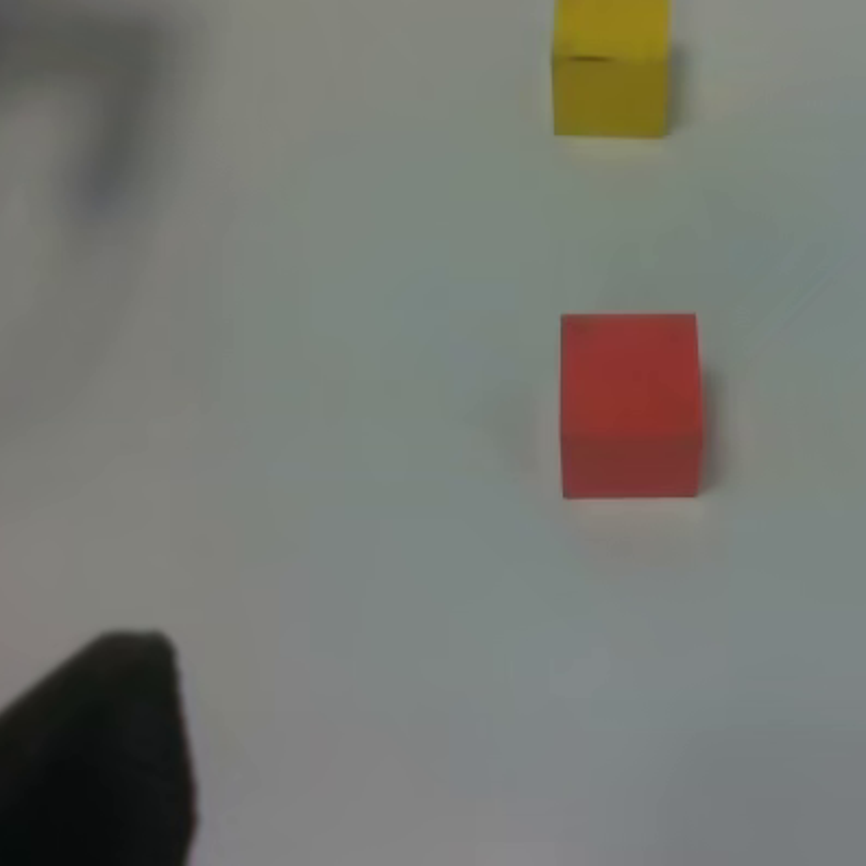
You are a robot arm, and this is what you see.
### For the red cube @ (629, 367) to reach the yellow cube @ (611, 62), which vertical direction in the image does it need to move?
up

### As seen in the picture, which way should the gripper move horizontally to close the gap between itself and the red cube @ (629, 367)?
right

### Which way should someone move the yellow cube @ (611, 62) so it appears centred left-to-right in the photo, with the camera unchanged?
left

